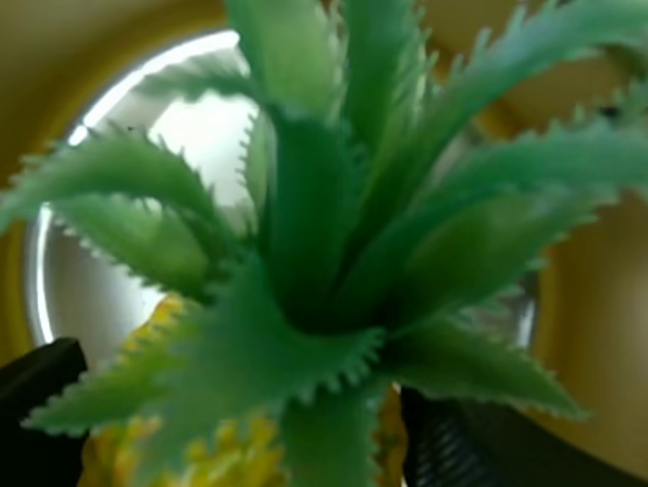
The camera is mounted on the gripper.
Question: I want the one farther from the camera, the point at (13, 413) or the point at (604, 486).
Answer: The point at (13, 413) is the more distant one.

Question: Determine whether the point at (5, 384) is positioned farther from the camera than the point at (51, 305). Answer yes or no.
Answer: No

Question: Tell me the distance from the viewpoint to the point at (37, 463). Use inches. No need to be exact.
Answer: I'd estimate 4 in.

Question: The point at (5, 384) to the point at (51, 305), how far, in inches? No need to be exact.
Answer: I'd say 3 in.

